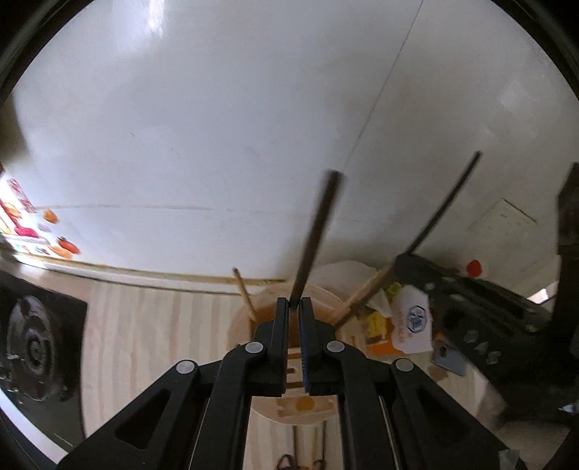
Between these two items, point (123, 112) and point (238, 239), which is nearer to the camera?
point (123, 112)

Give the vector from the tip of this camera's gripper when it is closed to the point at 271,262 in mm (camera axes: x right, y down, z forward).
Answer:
(-24, -4, 183)

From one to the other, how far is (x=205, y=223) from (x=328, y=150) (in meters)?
0.15

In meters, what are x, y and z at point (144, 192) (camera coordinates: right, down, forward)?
(-0.141, -0.047, 0.183)

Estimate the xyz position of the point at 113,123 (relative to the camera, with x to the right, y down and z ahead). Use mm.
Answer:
(-136, -91, 115)

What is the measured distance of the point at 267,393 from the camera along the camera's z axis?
6.5 centimetres

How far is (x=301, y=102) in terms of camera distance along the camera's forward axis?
13.0cm

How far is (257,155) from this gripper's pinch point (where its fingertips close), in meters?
0.11

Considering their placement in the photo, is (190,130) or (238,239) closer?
(190,130)

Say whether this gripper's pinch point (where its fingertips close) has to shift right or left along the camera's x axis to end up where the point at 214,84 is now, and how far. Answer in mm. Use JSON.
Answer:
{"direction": "left", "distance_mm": 47}

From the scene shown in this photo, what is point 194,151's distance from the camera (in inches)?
6.12

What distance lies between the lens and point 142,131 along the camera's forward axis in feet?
0.42

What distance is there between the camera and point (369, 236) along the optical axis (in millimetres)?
273

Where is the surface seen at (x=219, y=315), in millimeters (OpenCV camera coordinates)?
(-124, 133, 371)

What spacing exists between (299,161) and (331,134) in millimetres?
35

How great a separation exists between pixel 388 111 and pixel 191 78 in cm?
14.0

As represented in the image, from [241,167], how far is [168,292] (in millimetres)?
306

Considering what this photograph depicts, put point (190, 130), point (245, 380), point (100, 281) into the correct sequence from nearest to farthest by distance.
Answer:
point (245, 380) → point (190, 130) → point (100, 281)

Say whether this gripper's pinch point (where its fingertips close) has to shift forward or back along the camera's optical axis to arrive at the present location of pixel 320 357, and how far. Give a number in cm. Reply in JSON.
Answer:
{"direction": "back", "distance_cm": 5.7}

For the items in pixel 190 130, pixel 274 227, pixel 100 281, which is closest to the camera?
pixel 190 130

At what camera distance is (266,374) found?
0.07 metres

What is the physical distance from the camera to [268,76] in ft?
0.37

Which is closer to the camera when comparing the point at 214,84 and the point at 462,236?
the point at 214,84

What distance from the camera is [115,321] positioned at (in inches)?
12.09

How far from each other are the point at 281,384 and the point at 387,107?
0.584 ft

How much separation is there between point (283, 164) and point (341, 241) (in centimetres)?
13.9

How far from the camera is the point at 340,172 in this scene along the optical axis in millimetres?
186
